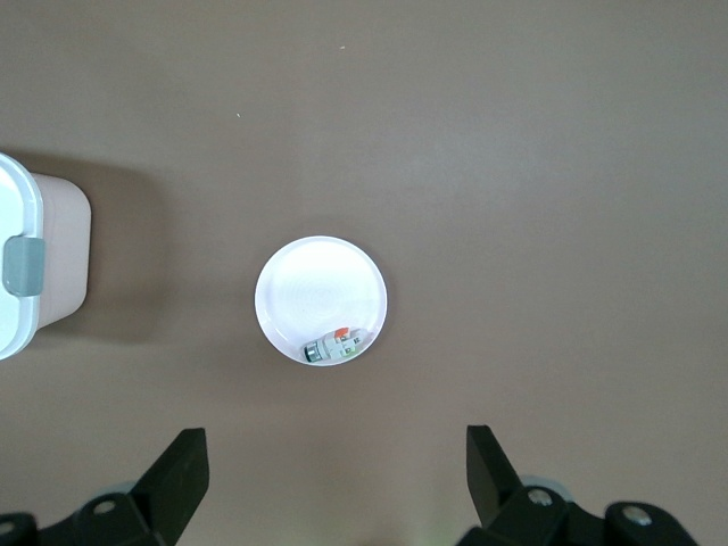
line length the point at column 61, row 380 to the pink plate located at column 321, row 286 (inches): 16.5
estimated depth of the point at column 107, row 446 (inches): 26.3
camera-to-pink plate located at column 321, row 286 distance (inches): 24.5
depth at the point at column 477, row 373 (inches): 25.3
depth at the point at column 639, row 21 (inches): 22.6
distance camera to the point at column 472, row 274 (inches): 24.6
the point at column 569, row 360 camera distance (inches): 25.1
